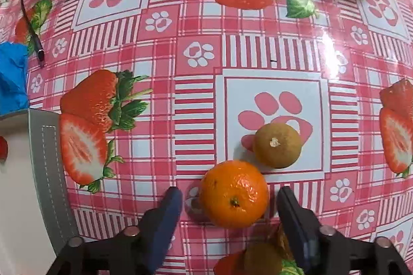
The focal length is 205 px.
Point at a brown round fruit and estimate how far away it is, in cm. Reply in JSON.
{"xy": [277, 145], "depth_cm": 10.3}
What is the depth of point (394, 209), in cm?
13.1
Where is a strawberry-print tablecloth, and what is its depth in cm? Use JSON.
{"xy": [200, 53], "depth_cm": 12.4}
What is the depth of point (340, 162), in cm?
12.9
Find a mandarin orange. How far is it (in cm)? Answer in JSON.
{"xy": [233, 194], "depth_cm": 9.7}
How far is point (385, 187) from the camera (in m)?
0.131
